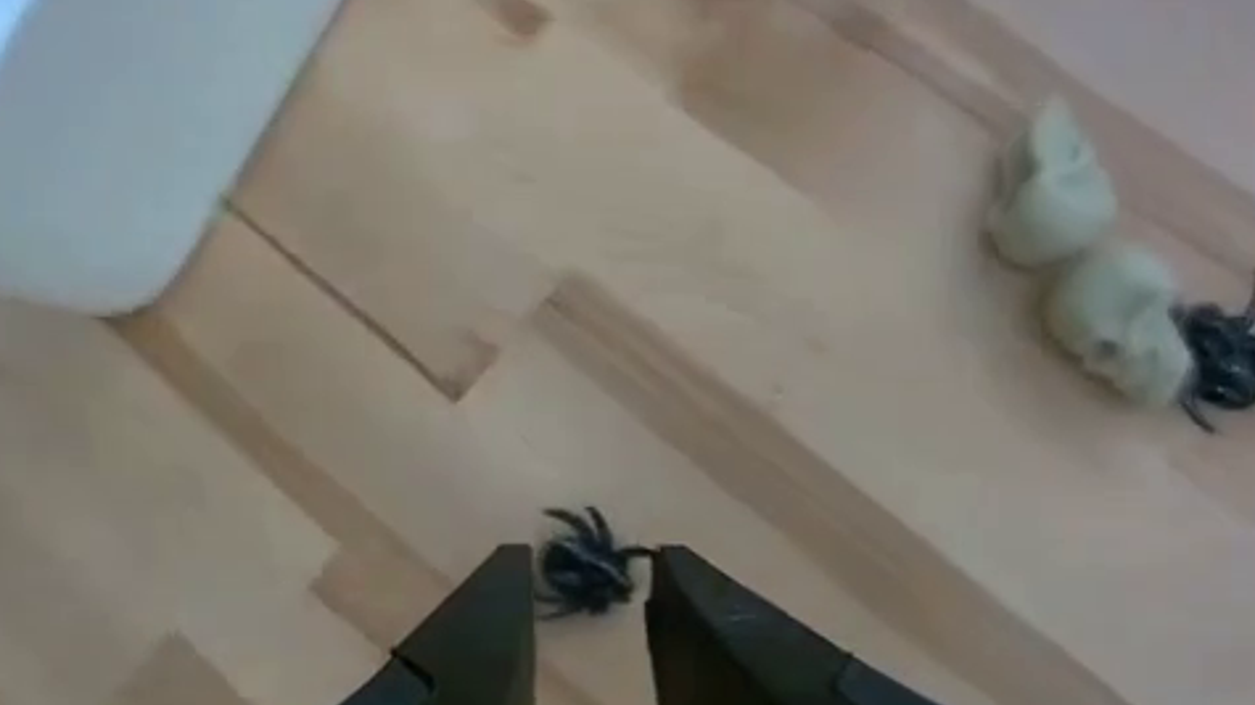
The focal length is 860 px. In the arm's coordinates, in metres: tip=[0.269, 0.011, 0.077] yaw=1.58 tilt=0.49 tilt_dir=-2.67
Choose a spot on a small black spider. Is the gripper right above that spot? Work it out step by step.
Small black spider: pixel (590, 561)
Where the gripper would land: (664, 560)
Gap right in the picture ≈ -0.017 m
Gap up in the picture ≈ 0.000 m
Picture right, in the arm's axes = (cos(yaw), sin(yaw)) = (cos(1.58), sin(1.58)) = (-0.009, 1.000)
Picture up, in the arm's axes = (-sin(yaw), cos(yaw)) = (-1.000, -0.009)
Move = gap right × picture right + gap up × picture up = -0.017 × (-0.009, 1.000) + 0.000 × (-1.000, -0.009) = (0.000, -0.017) m
New position = tip + move = (0.269, 0.011) + (0.000, -0.017) = (0.269, -0.006) m
Distance to move = √(0.000² + (-0.017)²) = 0.017 m
Lined up (within 0.02 m)? 0.017 < 0.02, so yes
